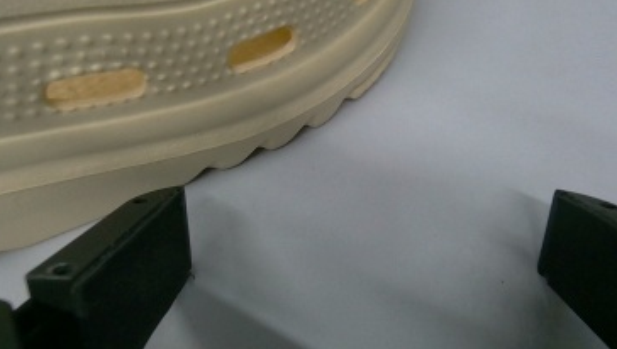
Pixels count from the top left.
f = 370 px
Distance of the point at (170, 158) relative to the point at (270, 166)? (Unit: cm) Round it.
It's about 3 centimeters.

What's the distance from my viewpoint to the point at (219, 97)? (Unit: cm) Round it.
I'd estimate 9 centimeters.

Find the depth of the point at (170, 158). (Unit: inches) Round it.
Around 4 inches.

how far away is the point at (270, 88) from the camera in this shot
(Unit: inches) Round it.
Roughly 4 inches from the viewpoint.

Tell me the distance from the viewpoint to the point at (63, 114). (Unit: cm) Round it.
The depth is 8 centimeters.

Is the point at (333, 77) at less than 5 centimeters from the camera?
no

